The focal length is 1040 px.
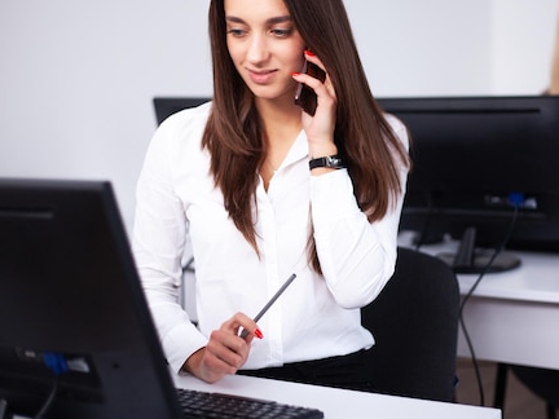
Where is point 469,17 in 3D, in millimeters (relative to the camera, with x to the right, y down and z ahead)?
(878, -891, 4770)

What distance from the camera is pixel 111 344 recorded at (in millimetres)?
1140

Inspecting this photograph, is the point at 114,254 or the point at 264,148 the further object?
the point at 264,148

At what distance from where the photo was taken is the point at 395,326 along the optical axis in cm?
197

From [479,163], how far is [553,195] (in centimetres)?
18

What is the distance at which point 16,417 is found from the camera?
145 centimetres

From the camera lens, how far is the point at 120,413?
1196 millimetres

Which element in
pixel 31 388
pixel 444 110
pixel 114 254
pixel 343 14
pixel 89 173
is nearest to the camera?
pixel 114 254

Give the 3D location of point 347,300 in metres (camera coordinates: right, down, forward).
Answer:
(0.11, 0.15, 1.73)

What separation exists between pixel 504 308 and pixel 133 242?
35.4 inches

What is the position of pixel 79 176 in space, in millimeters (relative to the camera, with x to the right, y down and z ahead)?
(-546, -90, 2868)

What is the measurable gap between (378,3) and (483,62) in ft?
3.75

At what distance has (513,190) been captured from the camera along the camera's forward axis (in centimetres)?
236

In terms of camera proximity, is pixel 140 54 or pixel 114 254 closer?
pixel 114 254

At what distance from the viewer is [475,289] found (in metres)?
2.29

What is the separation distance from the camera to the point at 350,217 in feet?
5.54

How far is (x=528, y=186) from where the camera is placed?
2337 mm

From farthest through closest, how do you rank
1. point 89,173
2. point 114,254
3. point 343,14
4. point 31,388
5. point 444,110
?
point 89,173
point 444,110
point 343,14
point 31,388
point 114,254

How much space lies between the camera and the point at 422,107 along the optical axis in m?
2.37

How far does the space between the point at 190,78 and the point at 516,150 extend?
1215 millimetres

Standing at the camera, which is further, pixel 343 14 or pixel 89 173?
pixel 89 173

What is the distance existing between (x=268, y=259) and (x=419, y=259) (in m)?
0.34

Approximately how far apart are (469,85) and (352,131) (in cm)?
314
